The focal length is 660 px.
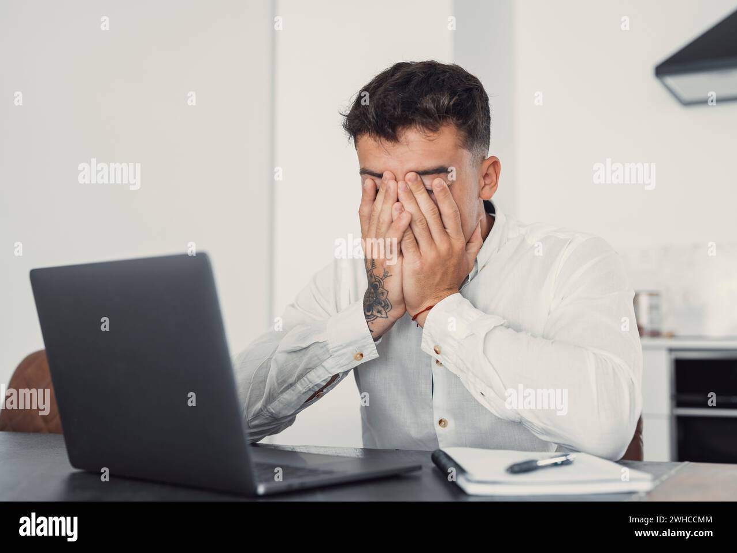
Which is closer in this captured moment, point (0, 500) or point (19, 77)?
point (0, 500)

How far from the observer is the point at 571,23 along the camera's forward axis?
328 centimetres

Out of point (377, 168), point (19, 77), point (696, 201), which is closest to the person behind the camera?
point (377, 168)

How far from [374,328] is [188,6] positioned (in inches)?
73.1

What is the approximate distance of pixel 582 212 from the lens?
10.5ft

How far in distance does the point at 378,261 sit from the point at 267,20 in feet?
6.00

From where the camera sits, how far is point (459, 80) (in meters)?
1.19

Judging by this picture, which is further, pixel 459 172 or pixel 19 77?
pixel 19 77

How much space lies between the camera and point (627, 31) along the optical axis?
10.5 feet

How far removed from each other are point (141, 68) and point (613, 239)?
2199 mm

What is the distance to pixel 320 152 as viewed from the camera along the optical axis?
229 cm

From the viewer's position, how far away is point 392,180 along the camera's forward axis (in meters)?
1.08

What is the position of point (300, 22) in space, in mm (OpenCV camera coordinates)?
(-241, -899, 2347)

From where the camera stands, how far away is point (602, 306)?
1022 millimetres

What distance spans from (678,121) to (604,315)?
2.48m

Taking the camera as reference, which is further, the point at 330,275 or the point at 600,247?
the point at 330,275

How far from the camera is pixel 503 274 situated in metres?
1.21

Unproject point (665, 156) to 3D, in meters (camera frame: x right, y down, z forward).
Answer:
(1.38, -0.56, 3.09)

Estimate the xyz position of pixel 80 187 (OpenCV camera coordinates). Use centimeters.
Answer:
(-83, -26, 191)

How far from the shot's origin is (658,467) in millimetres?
742

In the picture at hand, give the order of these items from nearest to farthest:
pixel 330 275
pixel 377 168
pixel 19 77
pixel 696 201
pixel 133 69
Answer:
pixel 377 168
pixel 330 275
pixel 19 77
pixel 133 69
pixel 696 201

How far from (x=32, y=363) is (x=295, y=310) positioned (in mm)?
566

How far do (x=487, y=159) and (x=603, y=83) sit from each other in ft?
7.54
